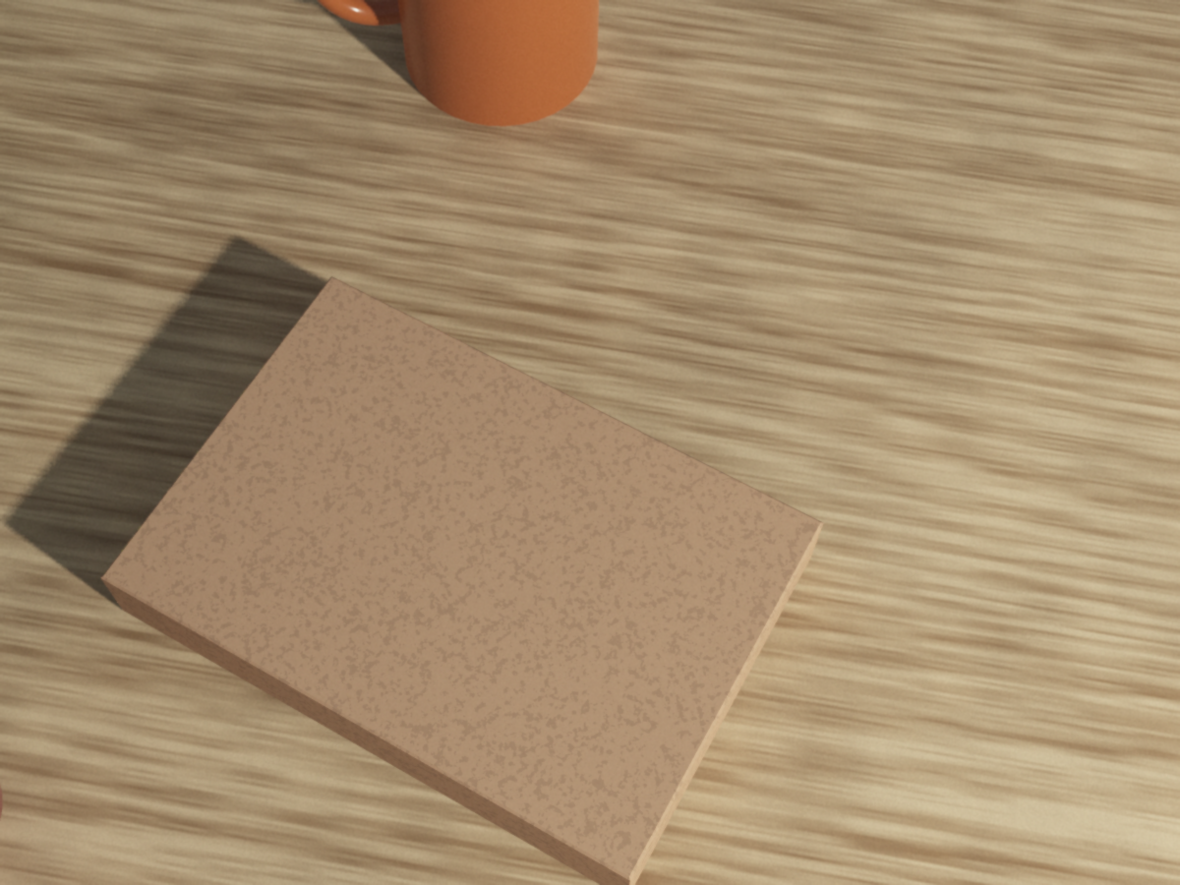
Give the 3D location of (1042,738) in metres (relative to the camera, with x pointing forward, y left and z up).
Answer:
(0.509, -0.149, -0.097)

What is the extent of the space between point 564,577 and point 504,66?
0.684 feet

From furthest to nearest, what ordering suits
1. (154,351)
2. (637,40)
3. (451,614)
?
1. (637,40)
2. (154,351)
3. (451,614)

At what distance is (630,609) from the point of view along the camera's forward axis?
1.622 feet

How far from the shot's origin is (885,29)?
2.122ft

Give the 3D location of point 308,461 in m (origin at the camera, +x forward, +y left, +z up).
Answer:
(0.516, 0.094, -0.006)

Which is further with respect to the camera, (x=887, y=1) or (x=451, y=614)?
(x=887, y=1)

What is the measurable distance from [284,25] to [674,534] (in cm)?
28.9

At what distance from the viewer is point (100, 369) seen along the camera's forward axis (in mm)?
566

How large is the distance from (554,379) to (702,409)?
0.055m

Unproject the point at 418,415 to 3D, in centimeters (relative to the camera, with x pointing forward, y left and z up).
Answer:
(52.5, 5.8, 0.9)

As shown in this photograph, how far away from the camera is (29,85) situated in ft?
2.053

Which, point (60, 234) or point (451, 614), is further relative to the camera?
point (60, 234)

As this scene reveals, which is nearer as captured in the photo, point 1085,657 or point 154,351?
point 1085,657

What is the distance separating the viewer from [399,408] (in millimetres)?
526

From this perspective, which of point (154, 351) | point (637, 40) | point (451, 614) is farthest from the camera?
point (637, 40)

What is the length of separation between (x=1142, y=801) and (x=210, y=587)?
0.307 m

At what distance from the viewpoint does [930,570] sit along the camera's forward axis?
1.756 ft

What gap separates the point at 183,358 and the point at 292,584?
0.118 meters

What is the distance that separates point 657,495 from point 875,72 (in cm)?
23.0

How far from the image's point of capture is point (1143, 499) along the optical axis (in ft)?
1.802

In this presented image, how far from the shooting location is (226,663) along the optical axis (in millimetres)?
504

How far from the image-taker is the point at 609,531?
507 millimetres
